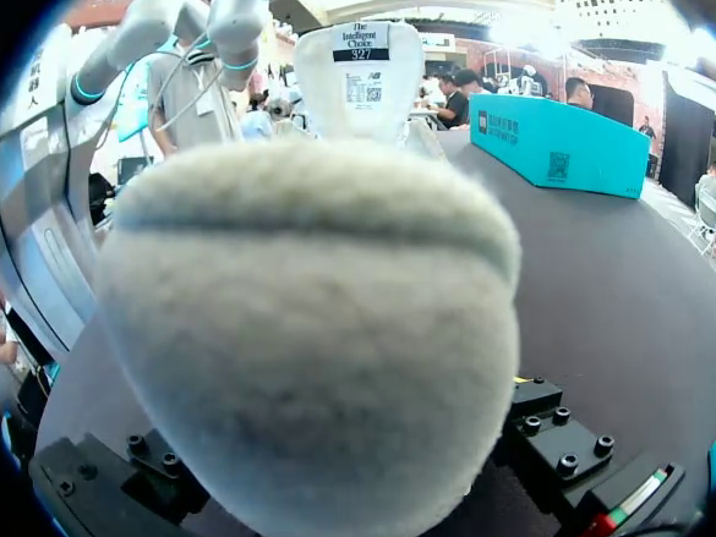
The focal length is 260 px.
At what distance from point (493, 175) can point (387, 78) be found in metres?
0.318

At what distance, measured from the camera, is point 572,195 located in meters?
0.283

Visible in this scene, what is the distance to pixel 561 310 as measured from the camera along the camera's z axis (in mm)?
137

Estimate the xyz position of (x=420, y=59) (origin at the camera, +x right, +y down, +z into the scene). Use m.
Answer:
(0.033, -0.119, 0.107)

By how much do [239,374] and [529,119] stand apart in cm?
44.9

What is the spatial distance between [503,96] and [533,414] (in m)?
0.506

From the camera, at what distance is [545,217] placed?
23.8cm

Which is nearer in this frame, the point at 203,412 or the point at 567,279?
the point at 203,412

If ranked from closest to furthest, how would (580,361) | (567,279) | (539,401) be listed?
(539,401) → (580,361) → (567,279)

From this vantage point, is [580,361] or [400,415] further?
[580,361]

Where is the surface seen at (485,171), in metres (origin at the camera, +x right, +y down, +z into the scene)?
(0.211, -0.164, 0.373)

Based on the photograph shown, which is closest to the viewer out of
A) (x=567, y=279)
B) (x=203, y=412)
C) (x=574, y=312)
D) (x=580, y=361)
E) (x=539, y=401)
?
(x=203, y=412)

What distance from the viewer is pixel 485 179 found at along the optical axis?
34.0 cm

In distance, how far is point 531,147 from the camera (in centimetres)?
29.9

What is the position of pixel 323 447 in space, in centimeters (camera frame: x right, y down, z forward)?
(-0.6, 3.1, 3.7)

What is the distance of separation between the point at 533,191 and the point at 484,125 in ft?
0.896

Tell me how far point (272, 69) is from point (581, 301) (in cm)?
508.2

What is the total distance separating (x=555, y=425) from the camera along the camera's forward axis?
0.048m

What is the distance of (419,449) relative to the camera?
0.124 ft

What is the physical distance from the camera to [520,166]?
1.135 feet

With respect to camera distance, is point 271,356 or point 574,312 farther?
point 574,312

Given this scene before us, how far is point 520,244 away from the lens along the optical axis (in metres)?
0.204

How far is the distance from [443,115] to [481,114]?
205.4cm
